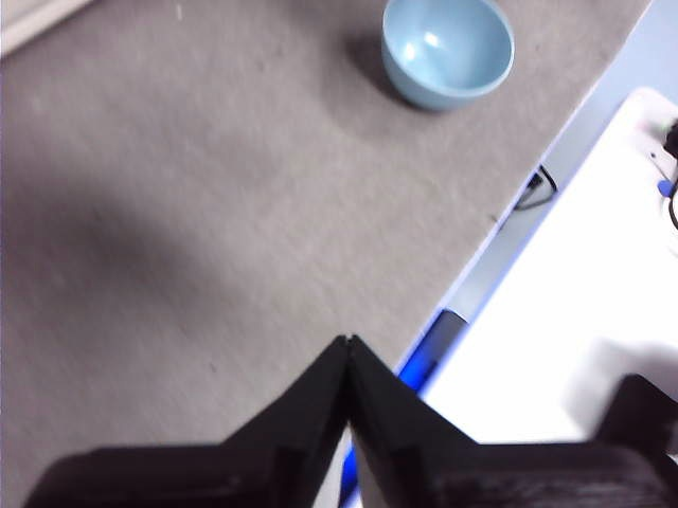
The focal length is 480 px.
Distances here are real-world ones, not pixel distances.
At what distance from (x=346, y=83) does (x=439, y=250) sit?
18.0cm

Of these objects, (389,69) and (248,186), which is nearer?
(248,186)

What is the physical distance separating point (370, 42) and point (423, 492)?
1.573 ft

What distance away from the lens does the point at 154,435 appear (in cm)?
33.4

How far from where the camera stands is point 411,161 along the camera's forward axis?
1.444 ft

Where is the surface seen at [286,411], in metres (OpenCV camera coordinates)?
(-0.011, 0.029, 0.090)

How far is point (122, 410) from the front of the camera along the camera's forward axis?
1.102 feet

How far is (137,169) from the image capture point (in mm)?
389

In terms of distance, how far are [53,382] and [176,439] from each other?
9.3 centimetres

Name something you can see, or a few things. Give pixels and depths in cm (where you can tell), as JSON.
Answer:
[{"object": "blue strip", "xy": [429, 343]}, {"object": "bowl", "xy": [447, 48], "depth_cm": 47.7}]

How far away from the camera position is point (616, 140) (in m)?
0.492

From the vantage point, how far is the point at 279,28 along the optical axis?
1.493 ft

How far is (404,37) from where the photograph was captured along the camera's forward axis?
1.526ft

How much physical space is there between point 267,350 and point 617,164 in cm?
38.5

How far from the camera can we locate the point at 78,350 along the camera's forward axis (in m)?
0.342

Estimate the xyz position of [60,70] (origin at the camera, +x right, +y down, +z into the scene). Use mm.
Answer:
(-238, -154, 402)

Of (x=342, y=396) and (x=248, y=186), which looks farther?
(x=248, y=186)

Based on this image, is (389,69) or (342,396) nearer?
(342,396)
